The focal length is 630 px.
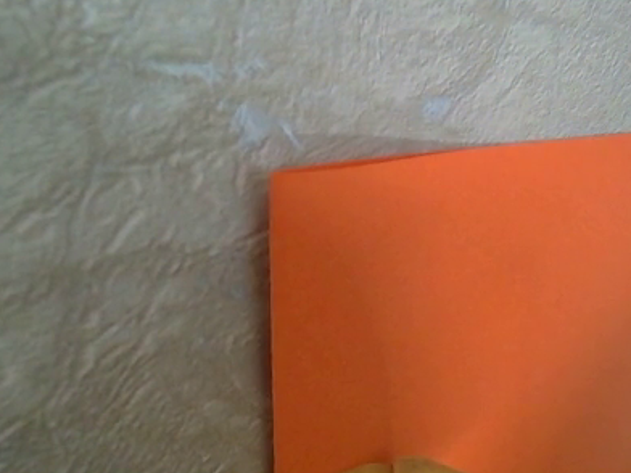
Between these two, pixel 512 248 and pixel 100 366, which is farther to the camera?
pixel 512 248

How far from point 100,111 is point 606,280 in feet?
0.307

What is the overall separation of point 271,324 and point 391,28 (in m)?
0.039

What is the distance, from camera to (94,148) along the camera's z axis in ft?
0.201

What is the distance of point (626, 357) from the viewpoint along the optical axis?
0.407 ft

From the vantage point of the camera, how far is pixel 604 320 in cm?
11.6

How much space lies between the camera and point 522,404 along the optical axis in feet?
0.350

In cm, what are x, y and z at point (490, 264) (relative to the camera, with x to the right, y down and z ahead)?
(2.7, 0.4, 9.4)

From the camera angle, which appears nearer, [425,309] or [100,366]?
[100,366]

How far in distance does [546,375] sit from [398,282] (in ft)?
0.142

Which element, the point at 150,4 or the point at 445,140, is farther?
the point at 445,140

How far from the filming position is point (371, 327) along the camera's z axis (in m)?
0.083

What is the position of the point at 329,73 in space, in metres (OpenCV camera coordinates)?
(0.002, -0.019, 0.073)

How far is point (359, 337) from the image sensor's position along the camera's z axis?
0.271 ft

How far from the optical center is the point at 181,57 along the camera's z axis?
64mm

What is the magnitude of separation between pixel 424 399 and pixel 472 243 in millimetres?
24

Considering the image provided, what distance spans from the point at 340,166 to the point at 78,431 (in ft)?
0.133

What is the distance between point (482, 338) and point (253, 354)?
0.131ft

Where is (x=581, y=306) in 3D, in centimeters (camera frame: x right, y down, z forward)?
(4.9, 1.3, 11.1)

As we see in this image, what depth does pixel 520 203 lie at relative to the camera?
0.096 metres

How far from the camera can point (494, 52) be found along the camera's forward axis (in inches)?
3.41
